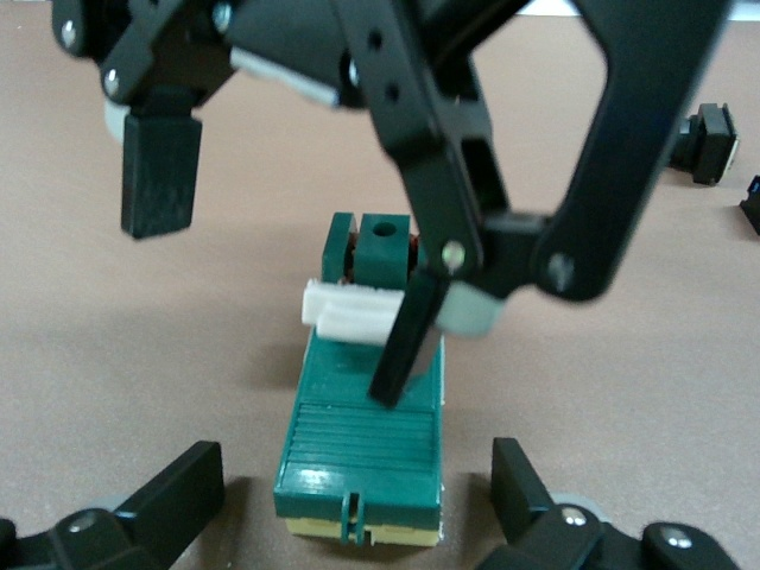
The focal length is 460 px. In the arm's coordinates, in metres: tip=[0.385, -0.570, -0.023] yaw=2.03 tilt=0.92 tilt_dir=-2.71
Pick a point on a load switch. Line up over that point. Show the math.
Load switch: pixel (362, 441)
Going straight down, the gripper lands at: (354, 464)
Offset right in the picture ≈ 0.003 m
Offset up in the picture ≈ -0.016 m (as if seen from straight overhead; perspective puts the point's pixel above the landing spot)
Picture right, in the arm's axes = (cos(yaw), sin(yaw)) = (cos(2.03), sin(2.03)) = (-0.443, 0.896)
Picture up, in the arm's axes = (-sin(yaw), cos(yaw)) = (-0.896, -0.443)
Move = offset right × picture right + offset up × picture up = 0.003 × (-0.443, 0.896) + (-0.016) × (-0.896, -0.443) = (0.013, 0.010) m
New position = tip + move = (0.385, -0.570) + (0.013, 0.010) = (0.398, -0.560) m
Length of the move = √(0.013² + 0.010²) = 0.016 m
Lined up already (within 0.02 m)? 0.016 < 0.02, so yes
